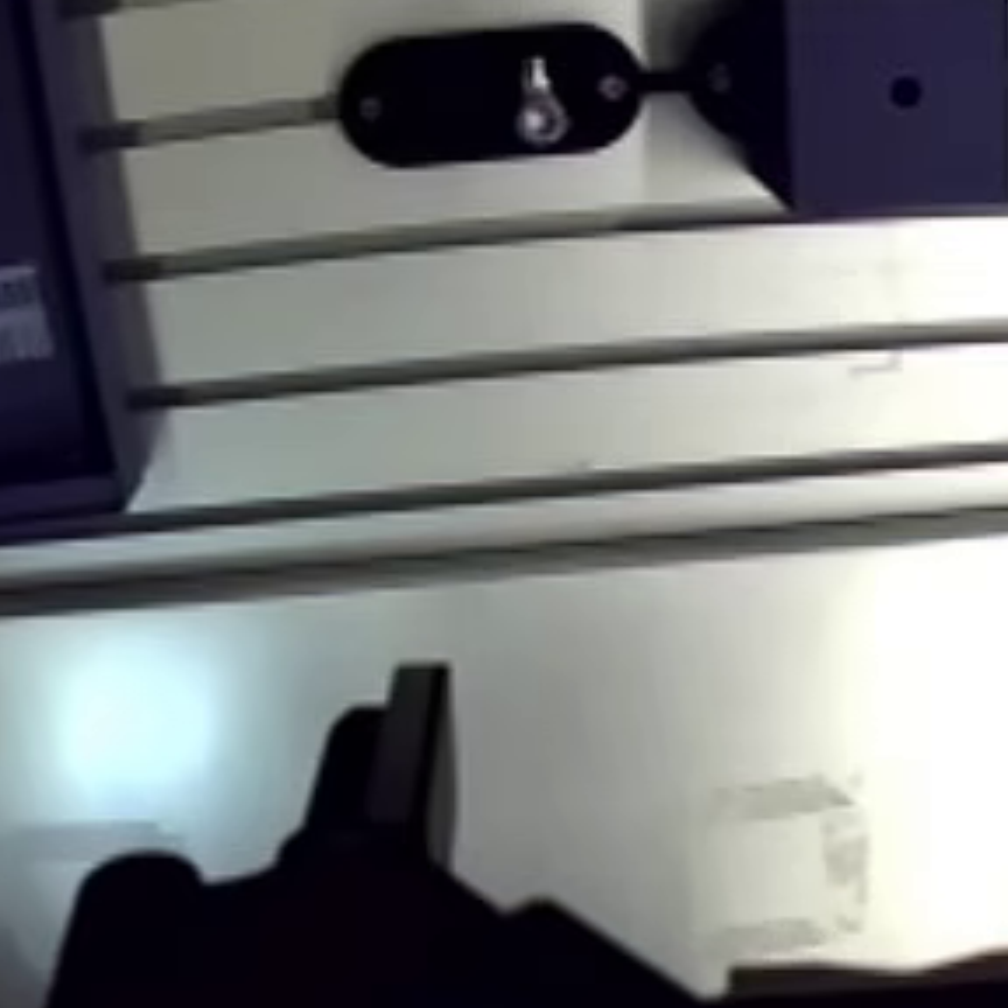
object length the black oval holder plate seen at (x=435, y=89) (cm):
10.4
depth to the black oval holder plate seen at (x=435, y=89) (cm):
43.6
